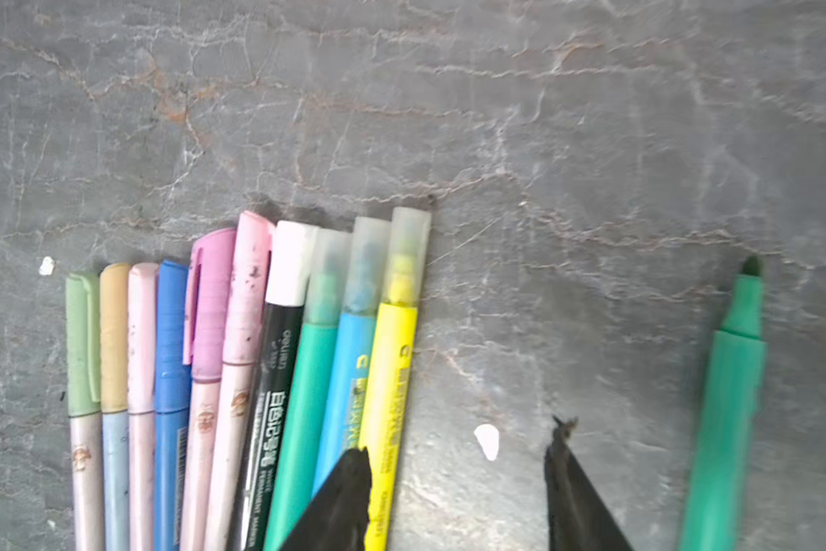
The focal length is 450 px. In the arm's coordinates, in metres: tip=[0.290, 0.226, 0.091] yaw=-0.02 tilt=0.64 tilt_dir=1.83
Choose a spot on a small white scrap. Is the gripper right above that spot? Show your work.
Small white scrap: at (485, 435)
Going straight down, the gripper lands at: (489, 389)
Offset right in the image ≈ -0.002 m
Offset up in the image ≈ -0.016 m
Image right, in the arm's axes = (cos(yaw), sin(yaw)) = (cos(-0.02), sin(-0.02)) = (1.000, -0.020)
Image up, in the arm's axes = (-sin(yaw), cos(yaw)) = (0.020, 1.000)
Move = offset right × image right + offset up × image up = -0.002 × (1.000, -0.020) + (-0.016) × (0.020, 1.000) = (-0.002, -0.016) m
New position = tip + move = (0.290, 0.226) + (-0.002, -0.016) = (0.288, 0.210) m
Distance to move = √((-0.002)² + (-0.016)²) = 0.016 m
Lined up (within 0.02 m)? 0.016 < 0.02, so yes
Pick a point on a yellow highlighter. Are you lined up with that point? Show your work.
Yellow highlighter: at (411, 222)
Going straight down, the gripper lands at: (489, 389)
Offset right in the image ≈ -0.028 m
Offset up in the image ≈ 0.060 m
Image right, in the arm's axes = (cos(yaw), sin(yaw)) = (cos(-0.02), sin(-0.02)) = (1.000, -0.020)
Image up, in the arm's axes = (-sin(yaw), cos(yaw)) = (0.020, 1.000)
Move = offset right × image right + offset up × image up = -0.028 × (1.000, -0.020) + 0.060 × (0.020, 1.000) = (-0.027, 0.061) m
New position = tip + move = (0.290, 0.226) + (-0.027, 0.061) = (0.263, 0.287) m
Distance to move = √((-0.027)² + 0.061²) = 0.067 m
Lined up (within 0.02 m)? 0.067 ≥ 0.02, so no
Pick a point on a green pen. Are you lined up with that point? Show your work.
Green pen: at (711, 520)
Going straight down, the gripper lands at: (489, 389)
Offset right in the image ≈ 0.072 m
Offset up in the image ≈ -0.034 m
Image right, in the arm's axes = (cos(yaw), sin(yaw)) = (cos(-0.02), sin(-0.02)) = (1.000, -0.020)
Image up, in the arm's axes = (-sin(yaw), cos(yaw)) = (0.020, 1.000)
Move = offset right × image right + offset up × image up = 0.072 × (1.000, -0.020) + (-0.034) × (0.020, 1.000) = (0.071, -0.035) m
New position = tip + move = (0.290, 0.226) + (0.071, -0.035) = (0.361, 0.191) m
Distance to move = √(0.071² + (-0.035)²) = 0.079 m
Lined up (within 0.02 m)? 0.079 ≥ 0.02, so no
